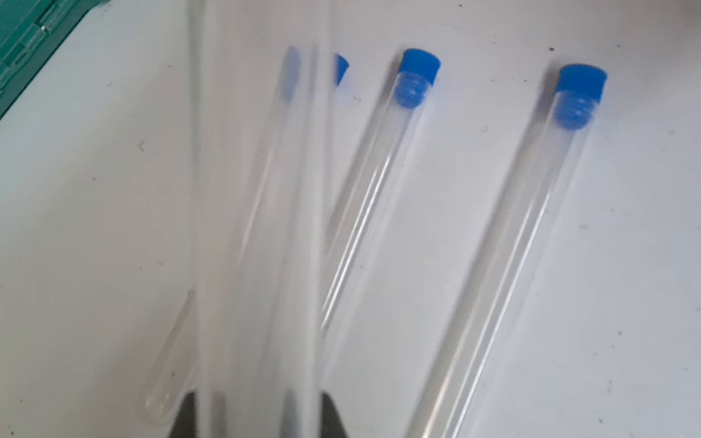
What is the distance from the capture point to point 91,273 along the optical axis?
235 mm

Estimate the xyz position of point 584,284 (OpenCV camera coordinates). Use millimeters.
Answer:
(78, 19, 209)

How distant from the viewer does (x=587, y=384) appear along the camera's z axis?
0.203m

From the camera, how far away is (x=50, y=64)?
0.263 m

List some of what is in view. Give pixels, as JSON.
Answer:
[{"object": "empty clear test tube", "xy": [262, 137]}]

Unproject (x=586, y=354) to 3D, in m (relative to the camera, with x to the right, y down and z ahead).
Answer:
(0.076, 0.039, 0.205)

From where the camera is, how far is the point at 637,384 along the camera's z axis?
0.202 meters

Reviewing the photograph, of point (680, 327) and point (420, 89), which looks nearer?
point (680, 327)

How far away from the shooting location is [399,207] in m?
0.222

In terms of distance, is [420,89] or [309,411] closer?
[309,411]

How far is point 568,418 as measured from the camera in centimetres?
20.2

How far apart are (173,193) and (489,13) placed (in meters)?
0.158

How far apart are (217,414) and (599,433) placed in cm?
15.4

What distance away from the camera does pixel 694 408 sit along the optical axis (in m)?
0.198

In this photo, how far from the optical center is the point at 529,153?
0.219m

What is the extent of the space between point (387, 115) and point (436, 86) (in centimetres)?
2.3

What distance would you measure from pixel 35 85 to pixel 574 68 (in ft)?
0.850

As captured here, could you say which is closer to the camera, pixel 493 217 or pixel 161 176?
pixel 493 217
